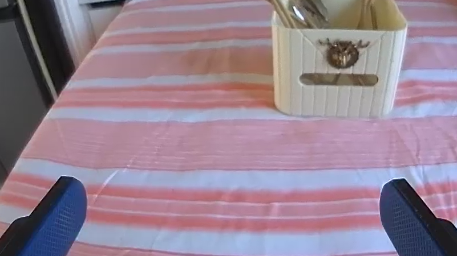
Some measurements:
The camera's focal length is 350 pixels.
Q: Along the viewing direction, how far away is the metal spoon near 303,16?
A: 18.5 inches
